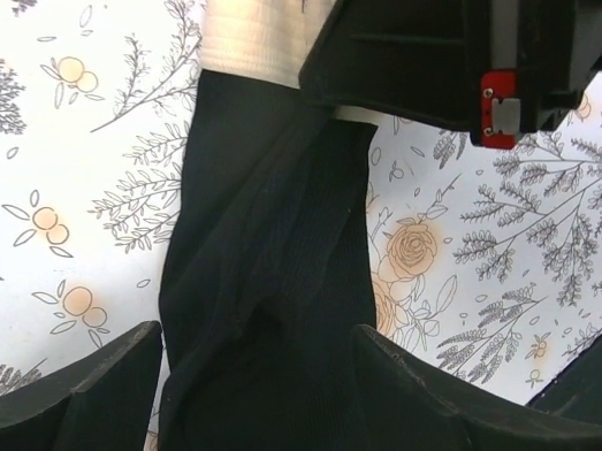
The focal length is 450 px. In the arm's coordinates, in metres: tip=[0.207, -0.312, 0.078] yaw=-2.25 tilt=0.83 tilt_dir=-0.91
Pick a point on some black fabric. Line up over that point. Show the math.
Black fabric: at (266, 290)
Where the gripper would land: (235, 318)
Gap right in the picture ≈ 0.013 m
Gap up in the picture ≈ 0.011 m
Picture right, in the arm's axes = (cos(yaw), sin(yaw)) = (cos(-2.25), sin(-2.25)) = (-0.628, -0.778)
Picture up, in the arm's axes = (-sin(yaw), cos(yaw)) = (0.778, -0.628)
Move = gap right * picture right + gap up * picture up = 0.013 * (-0.628, -0.778) + 0.011 * (0.778, -0.628) = (0.000, -0.017) m
New position = tip + move = (0.207, -0.312) + (0.000, -0.017) = (0.207, -0.329) m
Length of the move = sqrt(0.000^2 + (-0.017)^2) = 0.017 m
Lined up before moving (within 0.02 m)? 0.017 < 0.02, so yes
